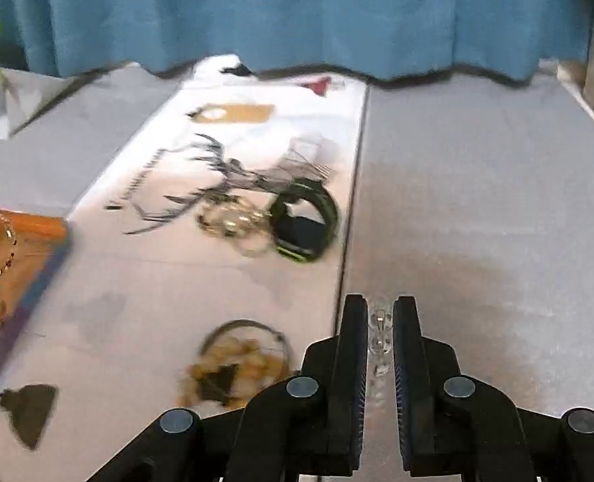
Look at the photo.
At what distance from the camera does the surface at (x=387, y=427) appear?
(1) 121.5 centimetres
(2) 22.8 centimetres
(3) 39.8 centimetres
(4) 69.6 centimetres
(2) 22.8 centimetres
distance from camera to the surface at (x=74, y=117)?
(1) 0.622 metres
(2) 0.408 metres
(1) 0.622 metres
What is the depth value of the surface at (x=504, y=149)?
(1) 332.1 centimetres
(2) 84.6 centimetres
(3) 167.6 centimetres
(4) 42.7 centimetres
(4) 42.7 centimetres
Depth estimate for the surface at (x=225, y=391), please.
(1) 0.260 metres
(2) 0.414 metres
(1) 0.260 metres
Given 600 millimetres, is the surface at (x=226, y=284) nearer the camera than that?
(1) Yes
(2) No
(1) Yes
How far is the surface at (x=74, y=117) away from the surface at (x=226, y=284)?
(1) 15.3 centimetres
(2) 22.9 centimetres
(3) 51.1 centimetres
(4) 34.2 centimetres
(3) 51.1 centimetres
